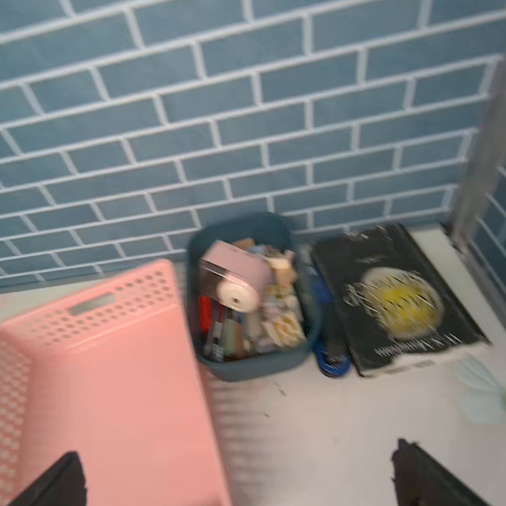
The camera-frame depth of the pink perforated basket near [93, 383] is 17.7 in.
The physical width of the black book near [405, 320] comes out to 6.0 in.
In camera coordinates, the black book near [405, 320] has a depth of 16.1 in.
